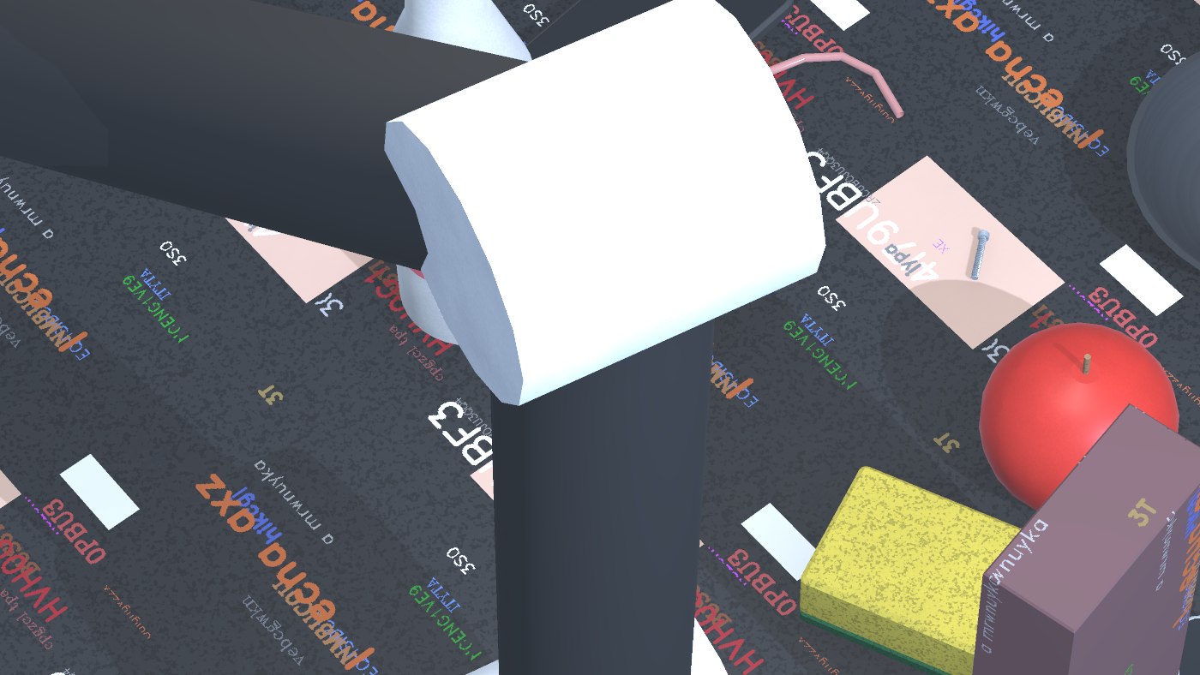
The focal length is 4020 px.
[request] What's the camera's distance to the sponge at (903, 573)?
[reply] The image puts the sponge at (903, 573) at a depth of 1.51 m.
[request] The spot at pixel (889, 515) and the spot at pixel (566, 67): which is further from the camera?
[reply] Between the spot at pixel (889, 515) and the spot at pixel (566, 67), the more distant from the lens is the spot at pixel (889, 515).
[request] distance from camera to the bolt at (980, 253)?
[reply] In this image, the depth of the bolt at (980, 253) is roughly 1.62 m.
